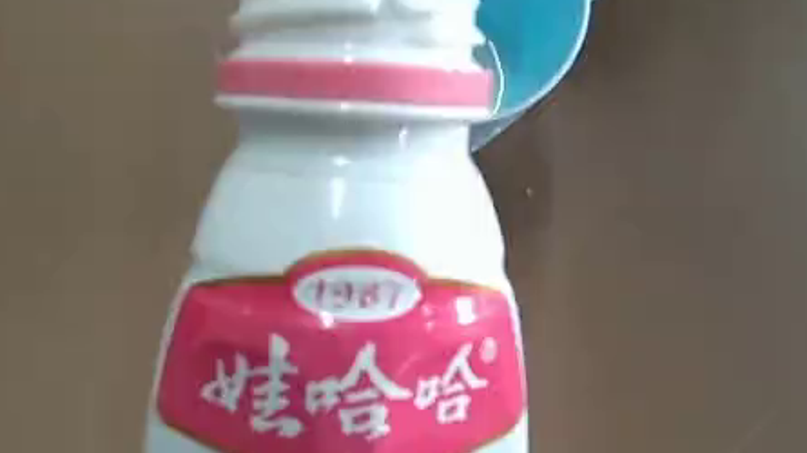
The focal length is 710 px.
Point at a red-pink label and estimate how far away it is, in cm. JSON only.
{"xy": [347, 372], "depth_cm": 8.5}
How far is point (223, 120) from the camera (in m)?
0.267
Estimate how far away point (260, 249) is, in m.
0.088
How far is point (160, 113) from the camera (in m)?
0.266
